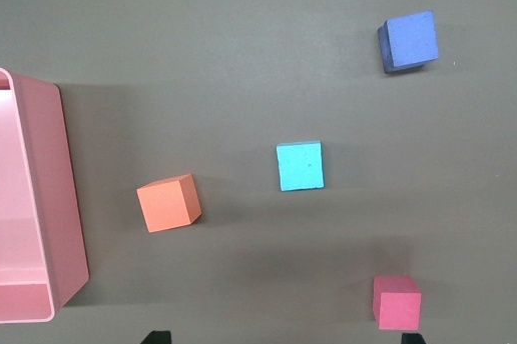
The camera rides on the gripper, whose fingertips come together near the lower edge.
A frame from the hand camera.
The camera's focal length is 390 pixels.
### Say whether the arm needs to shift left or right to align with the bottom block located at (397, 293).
Right.

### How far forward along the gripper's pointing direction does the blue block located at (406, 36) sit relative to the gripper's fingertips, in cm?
33.8 centimetres.

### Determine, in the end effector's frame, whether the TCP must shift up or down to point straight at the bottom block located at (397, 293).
Down.

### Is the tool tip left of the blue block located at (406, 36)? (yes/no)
Yes.

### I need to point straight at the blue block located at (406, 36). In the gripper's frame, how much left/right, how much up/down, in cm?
12.6 centimetres right / 23.1 centimetres up.

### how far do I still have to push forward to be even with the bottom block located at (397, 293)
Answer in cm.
38.2 centimetres.

